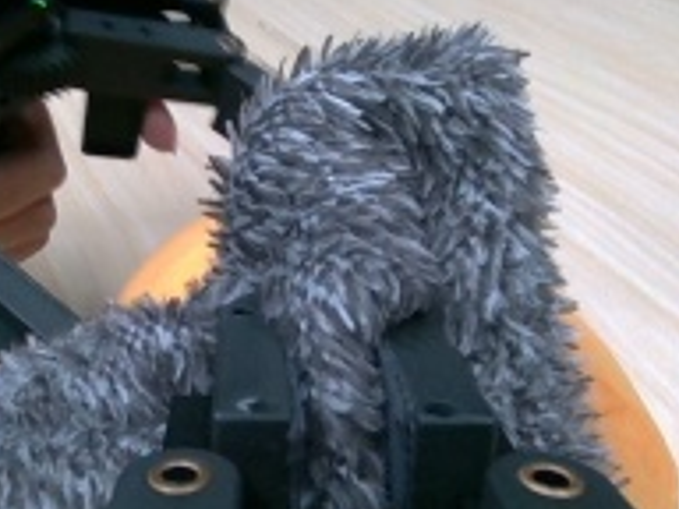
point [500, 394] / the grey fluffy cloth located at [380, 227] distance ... 25 millimeters
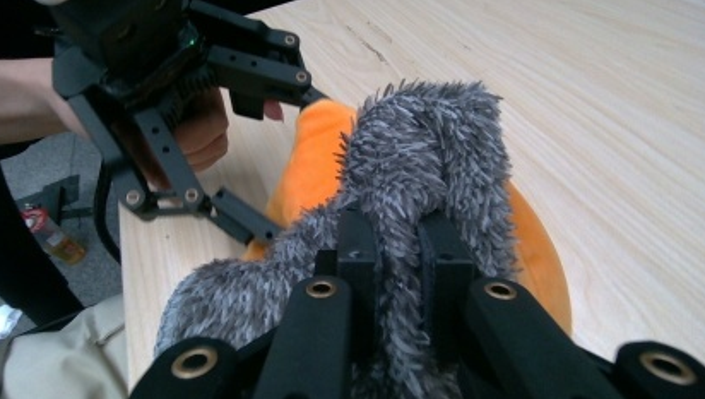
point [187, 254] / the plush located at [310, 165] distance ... 152 millimeters
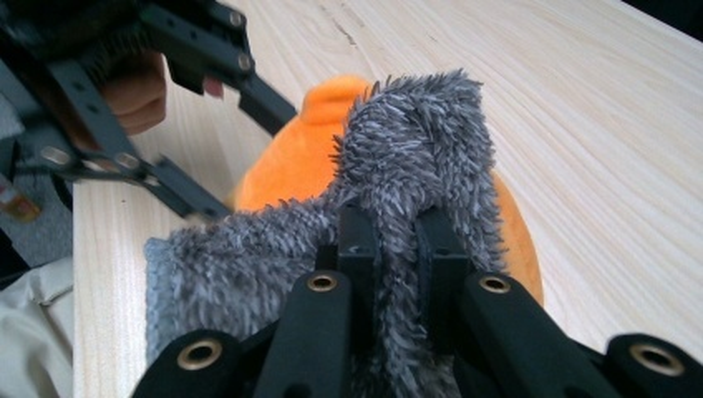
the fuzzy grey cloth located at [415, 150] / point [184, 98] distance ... 286 millimeters
